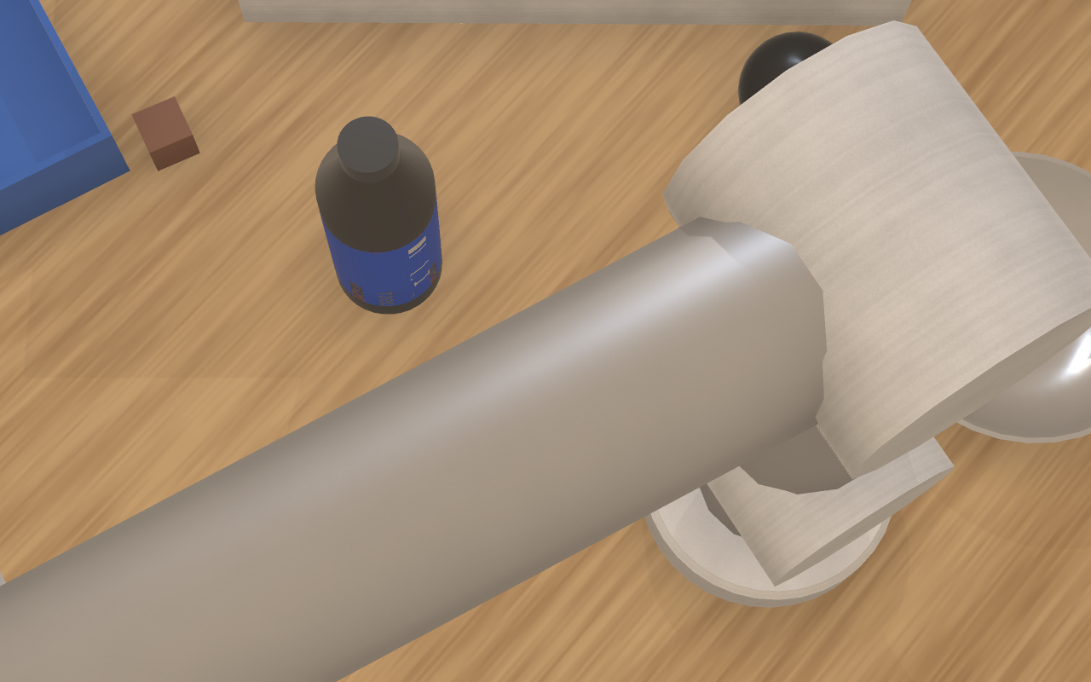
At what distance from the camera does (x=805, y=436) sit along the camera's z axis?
2.348 feet

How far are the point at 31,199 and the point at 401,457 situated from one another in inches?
20.74

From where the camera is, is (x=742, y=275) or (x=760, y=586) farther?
(x=760, y=586)

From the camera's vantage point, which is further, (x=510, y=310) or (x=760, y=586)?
(x=510, y=310)

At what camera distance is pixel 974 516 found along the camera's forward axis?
99.4cm

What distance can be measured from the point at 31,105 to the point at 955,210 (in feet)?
2.19

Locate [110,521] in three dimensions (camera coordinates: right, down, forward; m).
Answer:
(-0.241, 0.100, 0.981)

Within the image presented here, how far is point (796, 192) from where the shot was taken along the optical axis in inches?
22.20

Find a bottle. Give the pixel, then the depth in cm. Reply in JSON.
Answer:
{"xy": [380, 216], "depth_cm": 89.5}

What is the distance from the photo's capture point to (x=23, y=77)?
1.06 meters

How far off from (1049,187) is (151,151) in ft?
1.70

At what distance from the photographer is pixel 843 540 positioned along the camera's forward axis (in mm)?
869

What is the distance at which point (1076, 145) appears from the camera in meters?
1.06

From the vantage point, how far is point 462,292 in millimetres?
1026

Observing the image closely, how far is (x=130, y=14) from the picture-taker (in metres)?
1.07

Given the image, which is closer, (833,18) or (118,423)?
(118,423)

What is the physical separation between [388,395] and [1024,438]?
496mm

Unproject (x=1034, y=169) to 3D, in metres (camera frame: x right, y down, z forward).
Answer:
(0.282, -0.099, 1.019)
